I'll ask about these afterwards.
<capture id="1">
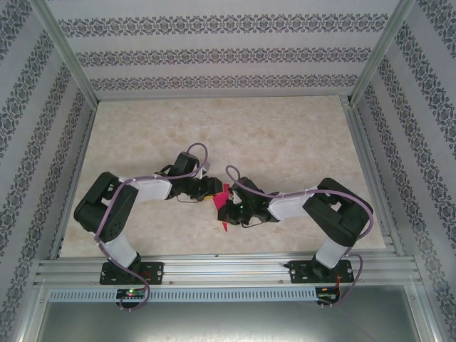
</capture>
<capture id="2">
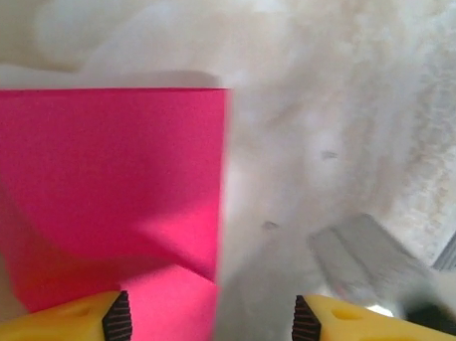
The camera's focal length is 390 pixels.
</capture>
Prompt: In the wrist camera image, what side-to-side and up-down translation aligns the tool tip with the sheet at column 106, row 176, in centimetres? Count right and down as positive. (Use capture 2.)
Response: [-2.3, -3.3]

